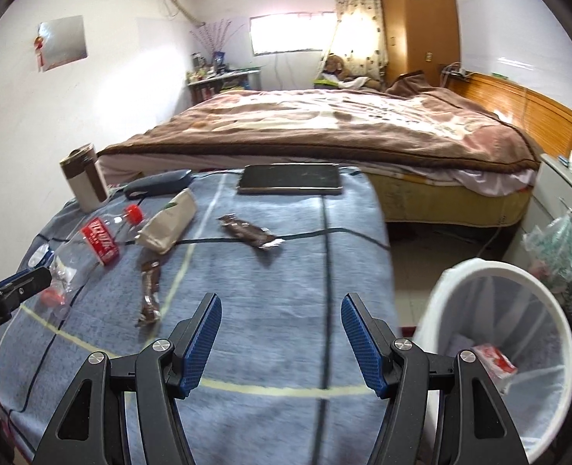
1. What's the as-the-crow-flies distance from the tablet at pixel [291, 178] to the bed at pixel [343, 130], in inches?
Around 20.1 inches
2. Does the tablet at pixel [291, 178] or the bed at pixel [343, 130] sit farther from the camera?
The bed
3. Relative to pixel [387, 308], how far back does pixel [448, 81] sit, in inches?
Around 43.1 inches
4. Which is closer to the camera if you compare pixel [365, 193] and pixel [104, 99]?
Pixel [365, 193]
